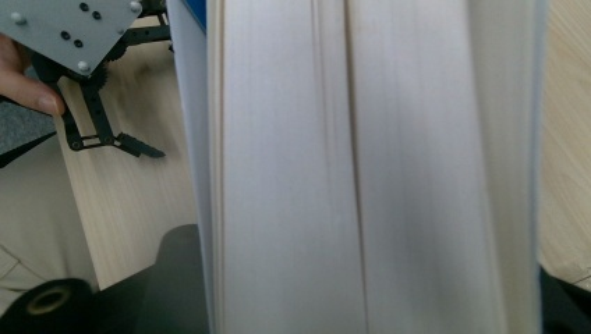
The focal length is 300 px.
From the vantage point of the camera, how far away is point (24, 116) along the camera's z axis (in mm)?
1066

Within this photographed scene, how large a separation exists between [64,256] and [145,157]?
176 millimetres

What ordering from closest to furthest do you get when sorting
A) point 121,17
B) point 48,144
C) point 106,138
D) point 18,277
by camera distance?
point 121,17, point 106,138, point 18,277, point 48,144

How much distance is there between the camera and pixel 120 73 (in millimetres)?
318

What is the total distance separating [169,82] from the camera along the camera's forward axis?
31.3 centimetres

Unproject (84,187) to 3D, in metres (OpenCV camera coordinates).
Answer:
(-0.205, 0.020, 0.293)

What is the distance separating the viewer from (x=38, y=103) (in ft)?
0.712

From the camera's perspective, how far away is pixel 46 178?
351mm

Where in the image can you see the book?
(370, 167)

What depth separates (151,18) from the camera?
326mm

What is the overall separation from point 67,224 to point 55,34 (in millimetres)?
247

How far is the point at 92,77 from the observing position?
9.29 inches

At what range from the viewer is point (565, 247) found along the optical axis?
25.7 centimetres

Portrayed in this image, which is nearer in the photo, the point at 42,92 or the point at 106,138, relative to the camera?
the point at 42,92

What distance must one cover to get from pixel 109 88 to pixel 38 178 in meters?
0.147

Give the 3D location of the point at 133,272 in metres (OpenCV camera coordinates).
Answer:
(-0.147, 0.096, 0.273)

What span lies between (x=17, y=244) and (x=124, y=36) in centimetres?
26.6
